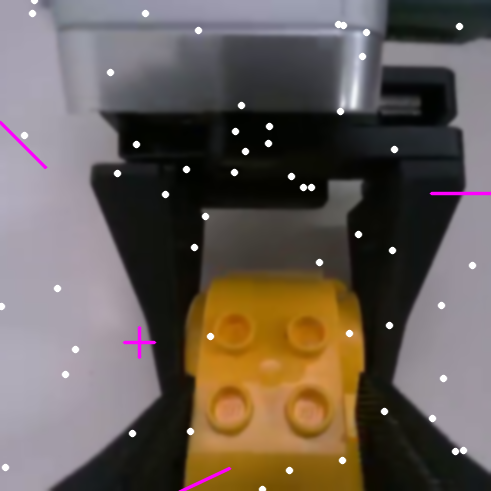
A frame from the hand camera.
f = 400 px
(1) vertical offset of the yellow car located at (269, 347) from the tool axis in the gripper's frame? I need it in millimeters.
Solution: up: 14
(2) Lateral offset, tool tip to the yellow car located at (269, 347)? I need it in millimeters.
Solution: left: 2
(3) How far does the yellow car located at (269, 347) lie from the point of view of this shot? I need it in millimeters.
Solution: 89
